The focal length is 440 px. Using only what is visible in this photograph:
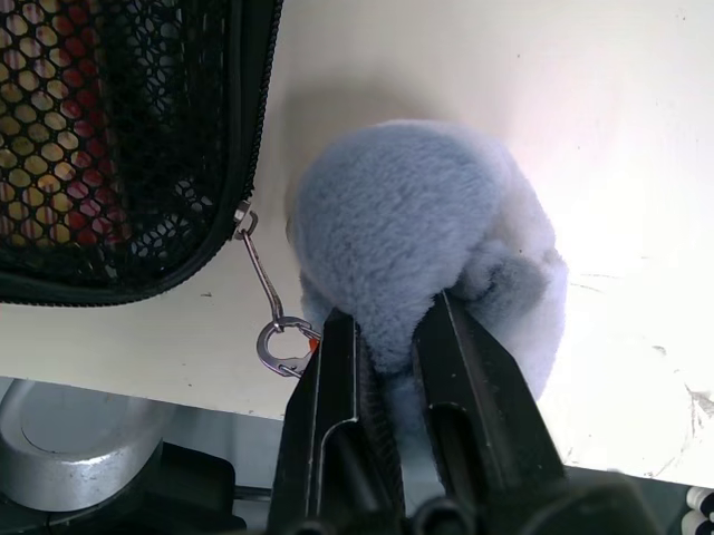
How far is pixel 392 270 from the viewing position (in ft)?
0.250

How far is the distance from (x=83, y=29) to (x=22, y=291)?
0.067 metres

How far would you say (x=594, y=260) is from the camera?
0.549 feet

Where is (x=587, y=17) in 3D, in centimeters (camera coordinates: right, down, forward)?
(7.5, -7.9, 13.7)

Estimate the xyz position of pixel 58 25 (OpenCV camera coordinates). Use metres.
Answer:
(-0.067, -0.056, 0.100)

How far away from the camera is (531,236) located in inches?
3.55

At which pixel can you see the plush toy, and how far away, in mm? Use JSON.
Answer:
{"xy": [414, 223], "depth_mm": 77}

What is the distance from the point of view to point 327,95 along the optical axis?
0.412 feet

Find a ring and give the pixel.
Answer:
[278,344]

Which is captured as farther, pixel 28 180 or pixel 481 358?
pixel 28 180

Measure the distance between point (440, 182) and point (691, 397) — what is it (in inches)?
8.28

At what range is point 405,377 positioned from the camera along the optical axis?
76 millimetres

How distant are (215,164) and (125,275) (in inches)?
1.61

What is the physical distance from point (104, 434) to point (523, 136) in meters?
0.297

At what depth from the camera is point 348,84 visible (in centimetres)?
12.7

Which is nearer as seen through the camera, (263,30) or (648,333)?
(263,30)

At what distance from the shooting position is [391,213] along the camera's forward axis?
0.078 meters

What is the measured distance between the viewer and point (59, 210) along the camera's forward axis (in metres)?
0.112

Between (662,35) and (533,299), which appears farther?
(662,35)
